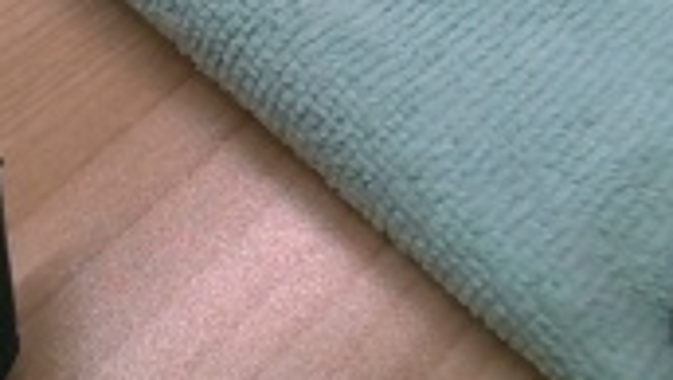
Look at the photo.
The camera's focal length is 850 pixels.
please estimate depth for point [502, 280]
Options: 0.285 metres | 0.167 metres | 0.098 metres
0.098 metres
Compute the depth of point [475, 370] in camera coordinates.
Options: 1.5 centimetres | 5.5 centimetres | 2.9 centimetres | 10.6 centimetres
10.6 centimetres
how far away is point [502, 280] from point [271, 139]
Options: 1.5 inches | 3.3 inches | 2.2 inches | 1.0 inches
1.5 inches
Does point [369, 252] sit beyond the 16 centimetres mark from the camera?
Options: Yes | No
No
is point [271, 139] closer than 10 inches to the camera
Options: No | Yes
Yes
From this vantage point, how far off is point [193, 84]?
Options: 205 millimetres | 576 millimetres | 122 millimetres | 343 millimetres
122 millimetres
